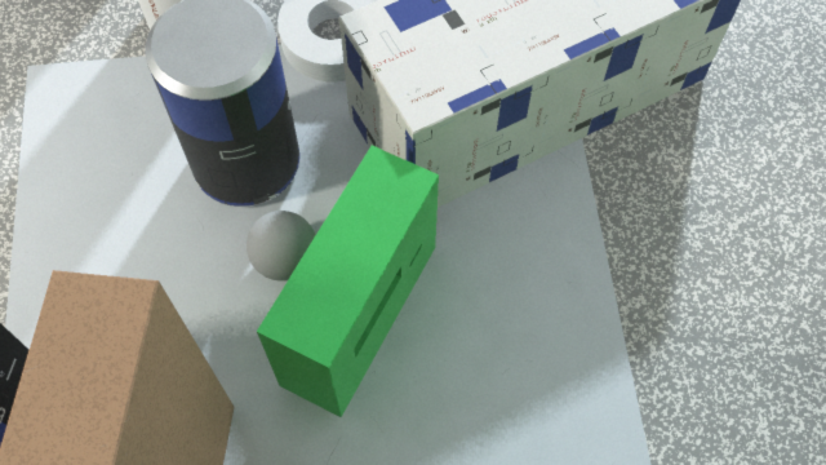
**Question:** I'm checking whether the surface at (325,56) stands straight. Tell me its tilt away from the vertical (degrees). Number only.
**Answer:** 90

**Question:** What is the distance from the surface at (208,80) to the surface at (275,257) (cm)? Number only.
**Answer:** 11

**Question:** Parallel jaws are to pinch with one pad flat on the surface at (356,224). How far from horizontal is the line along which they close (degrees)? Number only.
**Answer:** 90

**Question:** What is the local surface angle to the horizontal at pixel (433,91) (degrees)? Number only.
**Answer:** 0

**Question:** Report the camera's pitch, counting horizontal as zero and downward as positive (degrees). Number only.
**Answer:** 64

